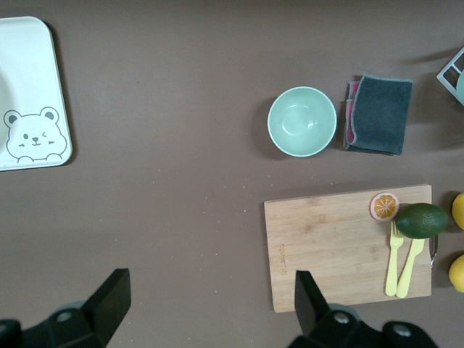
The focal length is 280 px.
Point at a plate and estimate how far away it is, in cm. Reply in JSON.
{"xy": [34, 130], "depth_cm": 53.3}
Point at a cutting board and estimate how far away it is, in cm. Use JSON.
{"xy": [328, 235], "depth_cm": 55.7}
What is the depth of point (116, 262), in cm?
57.8
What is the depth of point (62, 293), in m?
0.586
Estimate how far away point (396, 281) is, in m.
0.568
